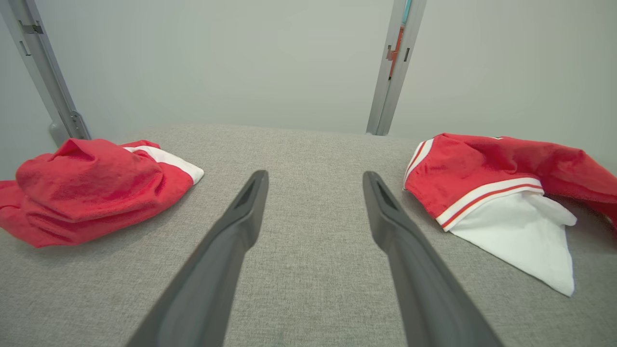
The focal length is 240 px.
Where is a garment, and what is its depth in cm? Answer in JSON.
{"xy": [93, 188], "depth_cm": 18.4}
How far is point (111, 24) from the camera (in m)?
0.616
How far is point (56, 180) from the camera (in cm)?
16.8
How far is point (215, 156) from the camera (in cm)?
33.7
